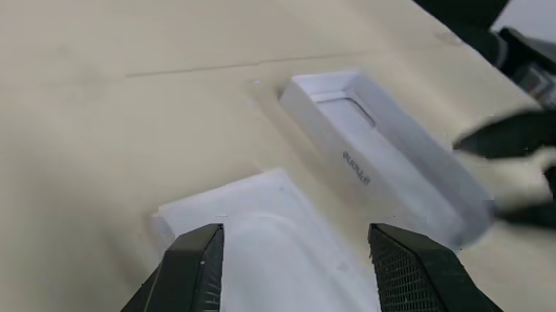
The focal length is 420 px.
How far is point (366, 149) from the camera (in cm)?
33.3
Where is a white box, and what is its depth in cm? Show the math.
Location: (413, 186)
Edges: (294, 78), (470, 243)
Apparent size = sqrt((470 - 294)^2 + (243 - 78)^2) = 241 px
Physical size: about 18.1 cm
Distance = focal length * physical size / apparent size = 420 * 18.1 / 241 = 31.5 cm
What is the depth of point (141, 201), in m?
0.22
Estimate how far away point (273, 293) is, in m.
0.21
